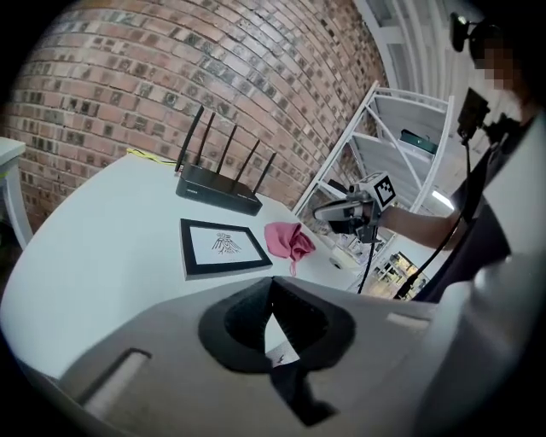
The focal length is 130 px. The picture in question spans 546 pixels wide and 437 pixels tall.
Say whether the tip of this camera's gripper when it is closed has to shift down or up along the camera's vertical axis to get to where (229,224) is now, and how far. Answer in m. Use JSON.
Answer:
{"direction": "up", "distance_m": 0.031}

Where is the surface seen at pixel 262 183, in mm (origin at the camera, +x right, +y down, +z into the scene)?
(-61, -177, 702)

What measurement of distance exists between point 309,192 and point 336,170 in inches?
14.42

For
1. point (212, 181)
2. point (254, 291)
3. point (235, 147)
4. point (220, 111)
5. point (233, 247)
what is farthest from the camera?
point (235, 147)

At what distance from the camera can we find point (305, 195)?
2.856ft

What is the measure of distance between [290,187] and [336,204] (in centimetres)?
54.5

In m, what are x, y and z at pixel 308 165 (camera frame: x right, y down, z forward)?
(0.230, -0.325, 0.795)

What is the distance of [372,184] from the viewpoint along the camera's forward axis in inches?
8.62

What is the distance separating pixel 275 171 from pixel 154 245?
0.656 m

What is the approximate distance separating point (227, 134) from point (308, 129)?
0.452m

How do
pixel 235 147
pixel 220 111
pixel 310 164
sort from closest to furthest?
pixel 220 111 < pixel 235 147 < pixel 310 164

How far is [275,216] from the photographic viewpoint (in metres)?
0.549

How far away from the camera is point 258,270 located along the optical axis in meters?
0.214

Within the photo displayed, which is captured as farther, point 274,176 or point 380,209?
point 274,176

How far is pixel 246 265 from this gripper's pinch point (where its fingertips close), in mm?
108

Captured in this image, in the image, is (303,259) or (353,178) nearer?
(303,259)

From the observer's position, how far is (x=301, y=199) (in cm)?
88.4

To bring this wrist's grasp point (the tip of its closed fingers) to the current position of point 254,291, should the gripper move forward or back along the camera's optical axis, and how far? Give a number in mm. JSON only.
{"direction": "back", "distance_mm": 29}

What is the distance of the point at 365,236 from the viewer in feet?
0.859

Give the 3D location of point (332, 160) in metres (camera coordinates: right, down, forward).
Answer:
(0.400, -0.371, 0.789)

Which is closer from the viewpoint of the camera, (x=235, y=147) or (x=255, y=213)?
(x=255, y=213)

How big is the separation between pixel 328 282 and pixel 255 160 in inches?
23.40

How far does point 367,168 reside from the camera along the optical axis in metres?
1.056

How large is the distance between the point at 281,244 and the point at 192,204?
0.237 meters

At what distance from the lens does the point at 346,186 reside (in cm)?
121.4

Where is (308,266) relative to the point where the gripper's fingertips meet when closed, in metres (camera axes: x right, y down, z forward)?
(0.086, 0.087, 0.216)

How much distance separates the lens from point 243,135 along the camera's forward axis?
1.669 feet
